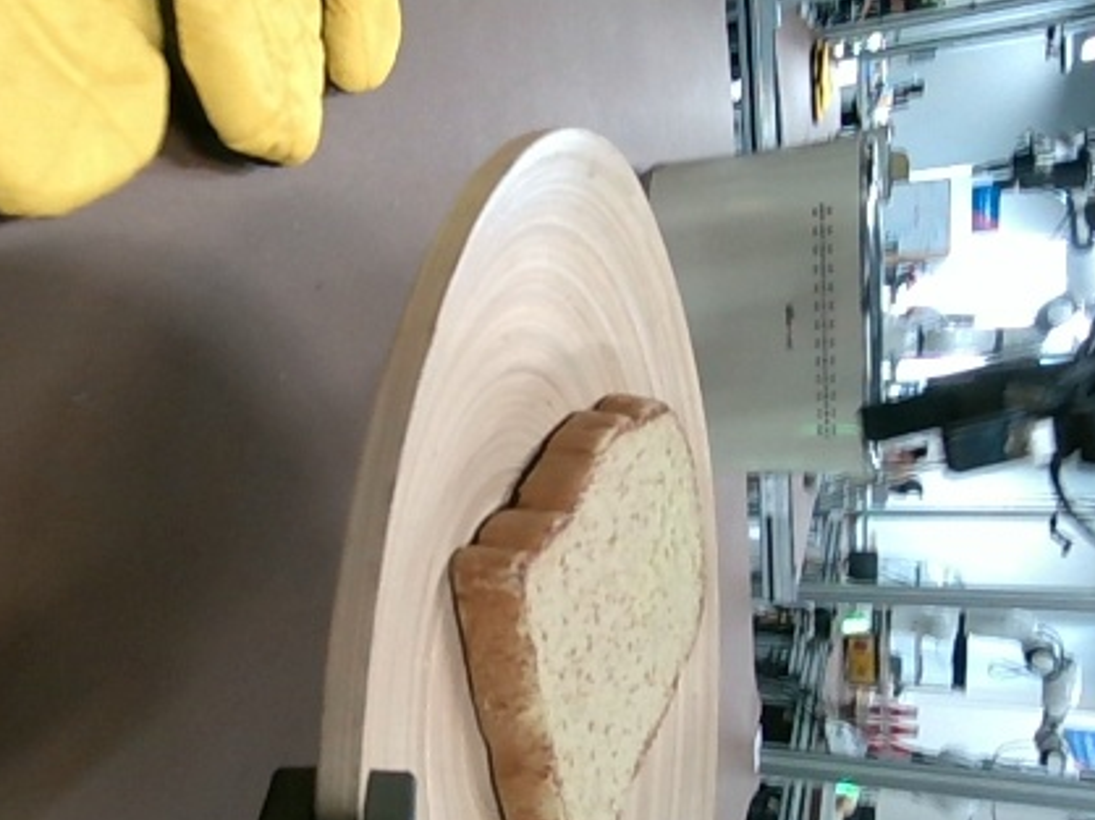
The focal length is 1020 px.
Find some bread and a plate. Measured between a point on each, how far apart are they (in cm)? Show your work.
Bread: at (606, 630), depth ≈ 24.8 cm
Plate: at (501, 370), depth ≈ 23.0 cm
Gap in the image plane ≈ 6.7 cm
Depth gap = 24.8 - 23.0 = 1.8 cm
Straight-line distance = √(gap in the image plane² + depth gap²) = √(6.7² + 1.8²) = 6.9 cm
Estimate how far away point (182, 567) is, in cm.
29.8
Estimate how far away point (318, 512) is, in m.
0.366
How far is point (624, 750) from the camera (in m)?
0.258
